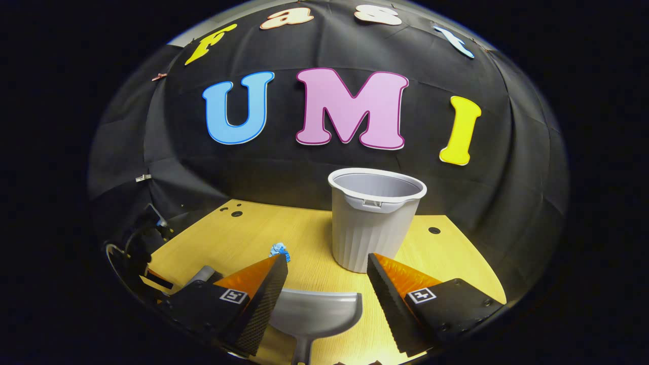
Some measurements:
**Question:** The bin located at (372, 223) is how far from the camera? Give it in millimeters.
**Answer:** About 273 millimeters

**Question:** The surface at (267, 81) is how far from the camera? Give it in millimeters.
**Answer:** About 417 millimeters

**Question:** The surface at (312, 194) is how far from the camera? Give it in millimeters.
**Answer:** About 619 millimeters

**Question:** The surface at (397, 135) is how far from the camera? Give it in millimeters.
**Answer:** About 457 millimeters

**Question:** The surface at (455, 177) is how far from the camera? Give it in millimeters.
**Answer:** About 484 millimeters

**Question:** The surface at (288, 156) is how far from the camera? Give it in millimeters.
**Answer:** About 553 millimeters

